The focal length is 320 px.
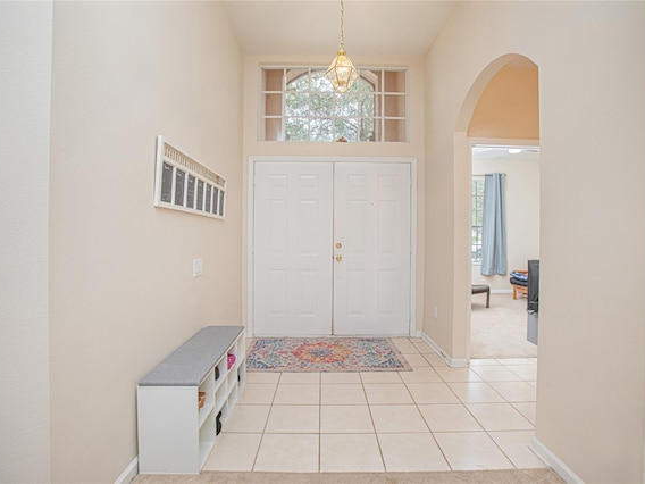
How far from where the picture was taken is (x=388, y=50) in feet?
11.8

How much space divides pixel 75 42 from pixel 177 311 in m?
1.44

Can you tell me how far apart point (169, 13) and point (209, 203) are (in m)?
1.22

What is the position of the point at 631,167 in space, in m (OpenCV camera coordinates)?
(1.18, -0.28, 1.19)

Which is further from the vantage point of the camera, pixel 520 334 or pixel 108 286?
pixel 520 334

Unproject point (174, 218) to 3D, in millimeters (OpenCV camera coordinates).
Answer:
(-896, -140, 1948)

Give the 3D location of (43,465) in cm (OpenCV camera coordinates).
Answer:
(-93, 75, 109)

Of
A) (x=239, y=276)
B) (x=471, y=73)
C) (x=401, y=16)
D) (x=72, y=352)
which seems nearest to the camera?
(x=72, y=352)

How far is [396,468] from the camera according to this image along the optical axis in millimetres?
1627

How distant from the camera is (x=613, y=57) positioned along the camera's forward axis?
4.16 feet

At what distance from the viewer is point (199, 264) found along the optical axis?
93.7 inches

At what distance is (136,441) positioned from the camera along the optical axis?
1582 mm

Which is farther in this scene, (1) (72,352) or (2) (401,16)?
(2) (401,16)

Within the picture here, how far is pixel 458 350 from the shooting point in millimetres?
2899

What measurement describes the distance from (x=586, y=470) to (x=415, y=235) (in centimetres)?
259

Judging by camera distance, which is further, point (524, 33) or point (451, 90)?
point (451, 90)

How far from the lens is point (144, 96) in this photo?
1.62 meters

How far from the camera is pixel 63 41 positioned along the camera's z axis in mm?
1118

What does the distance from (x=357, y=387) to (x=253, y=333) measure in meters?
1.67

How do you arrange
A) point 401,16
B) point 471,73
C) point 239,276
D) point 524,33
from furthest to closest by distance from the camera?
point 239,276
point 401,16
point 471,73
point 524,33

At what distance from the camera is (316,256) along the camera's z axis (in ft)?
12.4

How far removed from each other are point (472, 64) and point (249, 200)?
2.57m

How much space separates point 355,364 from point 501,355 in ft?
4.96
